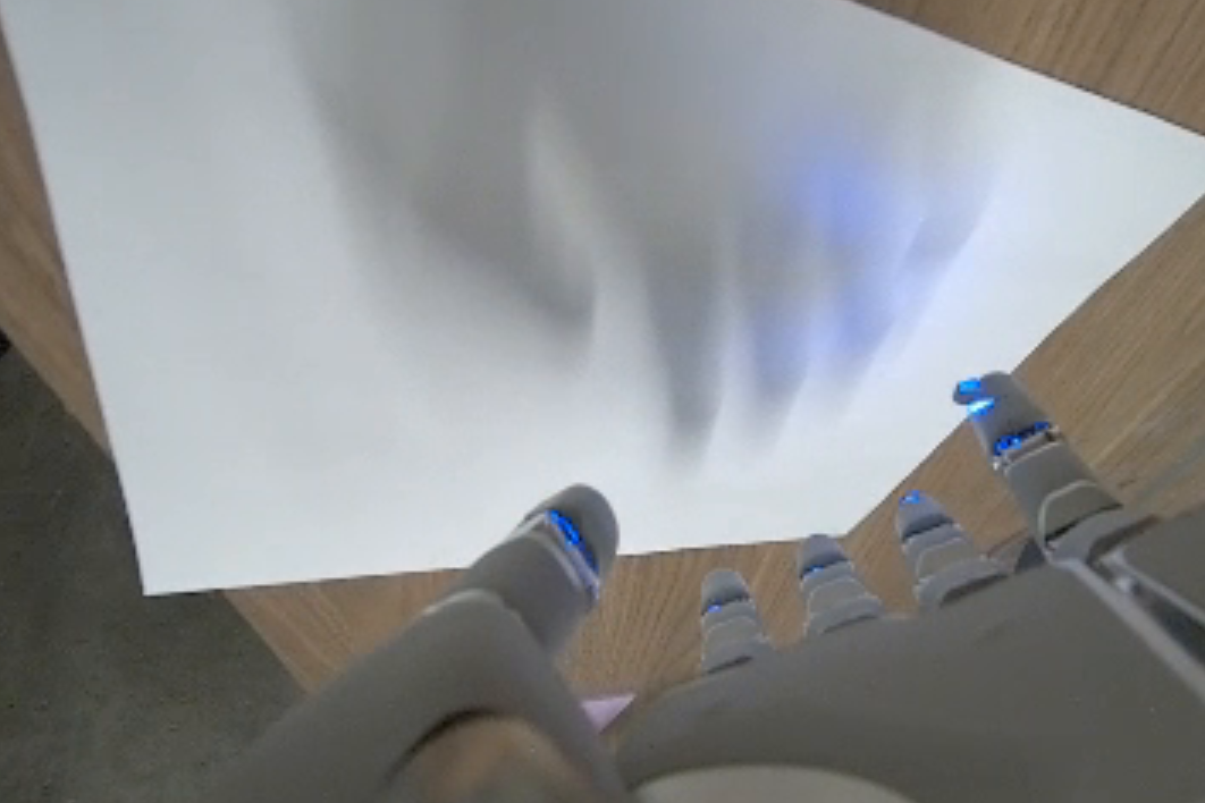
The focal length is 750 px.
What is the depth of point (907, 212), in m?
0.20
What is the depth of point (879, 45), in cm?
15.8
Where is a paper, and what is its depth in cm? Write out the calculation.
Location: (546, 209)
Endpoints: (49, 188), (1097, 98)
Apparent span = sqrt((1097 - 49)**2 + (188 - 98)**2) = 1052 px
Physical span ~ 22.3 cm
Depth = focal length * physical span / apparent span = 750 * 22.3 / 1052 = 15.9 cm
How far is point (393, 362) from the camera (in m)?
0.19
